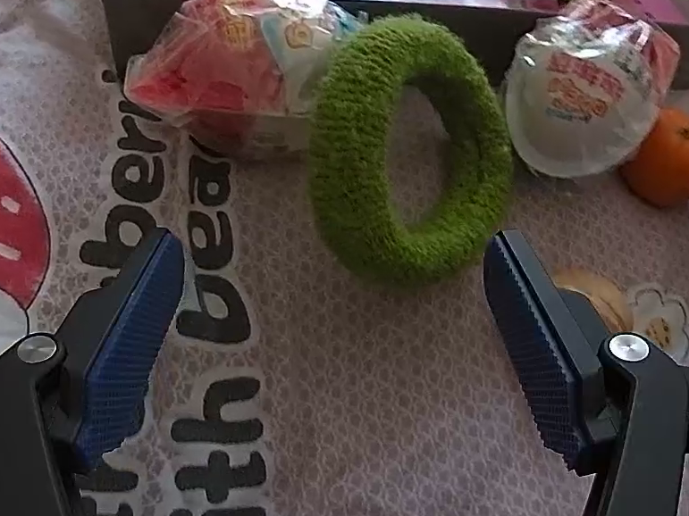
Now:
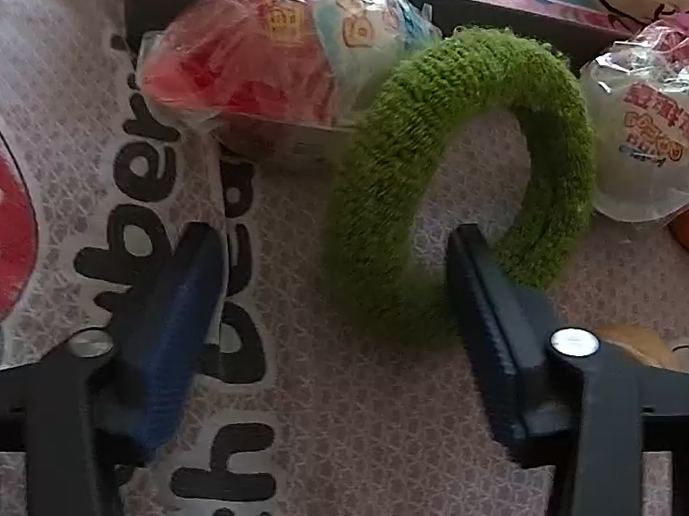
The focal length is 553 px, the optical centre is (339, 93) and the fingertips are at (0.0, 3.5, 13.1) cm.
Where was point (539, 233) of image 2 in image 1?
[473, 191]
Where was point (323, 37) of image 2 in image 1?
[270, 41]
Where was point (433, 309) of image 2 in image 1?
[396, 272]
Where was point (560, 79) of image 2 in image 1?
[460, 54]
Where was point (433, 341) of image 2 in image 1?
[400, 301]
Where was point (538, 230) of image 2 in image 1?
[472, 189]
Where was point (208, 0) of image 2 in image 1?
[176, 21]
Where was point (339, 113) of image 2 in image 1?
[289, 102]
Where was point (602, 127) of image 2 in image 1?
[531, 95]
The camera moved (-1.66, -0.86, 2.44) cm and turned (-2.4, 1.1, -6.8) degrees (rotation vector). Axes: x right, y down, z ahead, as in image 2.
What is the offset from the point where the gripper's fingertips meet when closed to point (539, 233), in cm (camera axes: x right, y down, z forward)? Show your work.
Match in image 1: (473, 191)
Lens distortion: too large to triangulate
Depth ≈ 12.4 cm
Right of the camera ≈ 4.8 cm
Down from the camera ≈ 3.4 cm
Offset = (right, down, depth) - fingertips = (4.8, 3.4, 12.4) - (0.0, 3.5, 13.1) = (4.8, -0.1, -0.7) cm
Would the fingertips close on that exact spot? maybe
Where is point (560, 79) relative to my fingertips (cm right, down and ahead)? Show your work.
Match in image 1: (460, 54)
Lens distortion: too large to triangulate
Depth ≈ 11.8 cm
Right of the camera ≈ 5.0 cm
Down from the camera ≈ -0.3 cm
Offset = (right, down, depth) - fingertips = (5.0, -0.3, 11.8) - (0.0, 3.5, 13.1) = (5.0, -3.8, -1.3) cm
Would the fingertips close on that exact spot? no
